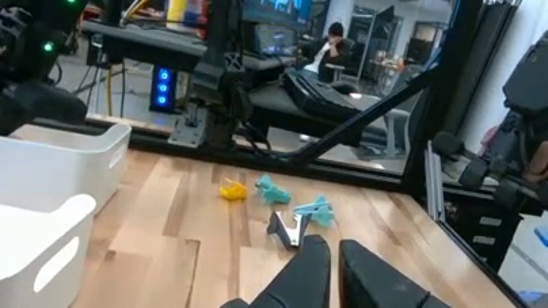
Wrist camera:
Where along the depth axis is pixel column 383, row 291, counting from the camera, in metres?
0.074
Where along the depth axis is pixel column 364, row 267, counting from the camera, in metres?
0.086
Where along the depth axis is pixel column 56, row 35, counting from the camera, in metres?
0.444
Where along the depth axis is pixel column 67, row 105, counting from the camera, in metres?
0.468
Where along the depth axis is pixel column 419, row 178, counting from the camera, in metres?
0.761
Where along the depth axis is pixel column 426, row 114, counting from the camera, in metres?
0.751
